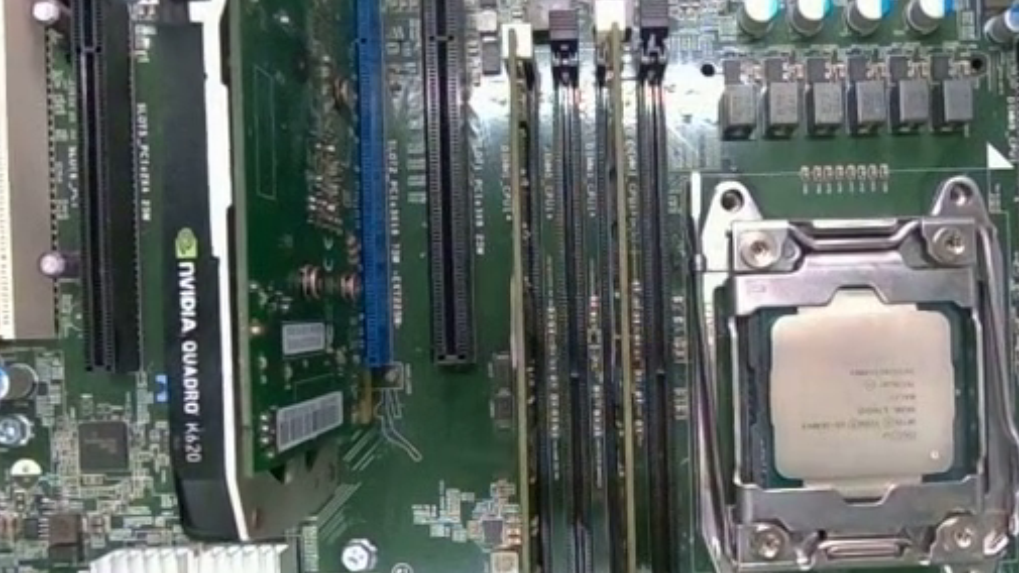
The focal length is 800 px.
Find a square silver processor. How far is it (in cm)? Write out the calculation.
Location: (834, 325)
Endpoints: (694, 392), (1010, 380)
Apparent size = √((1010 - 694)² + (392 - 380)²) = 316 px
True size ≈ 7.6 cm
Depth = focal length × true size / apparent size = 800 × 7.6 / 316 = 19.2 cm
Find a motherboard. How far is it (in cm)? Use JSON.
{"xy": [493, 228], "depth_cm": 19.4}
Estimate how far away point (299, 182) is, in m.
0.145
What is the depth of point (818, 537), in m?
0.191
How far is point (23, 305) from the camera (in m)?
0.181
